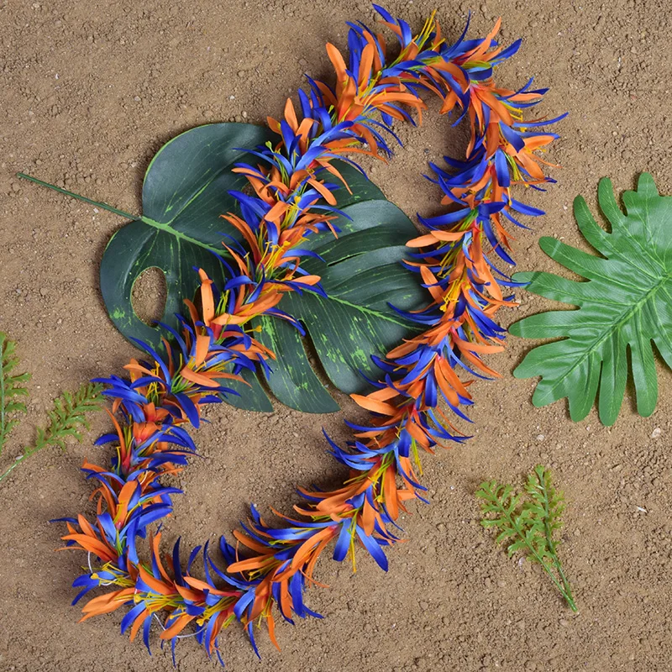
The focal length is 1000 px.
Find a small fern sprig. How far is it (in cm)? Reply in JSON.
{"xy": [529, 522], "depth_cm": 77.9}
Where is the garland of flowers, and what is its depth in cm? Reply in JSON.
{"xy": [263, 288], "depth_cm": 73.0}
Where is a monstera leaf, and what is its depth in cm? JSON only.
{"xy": [343, 267], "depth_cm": 76.1}
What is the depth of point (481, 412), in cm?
78.7
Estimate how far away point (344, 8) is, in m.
0.777
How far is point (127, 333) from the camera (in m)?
0.768
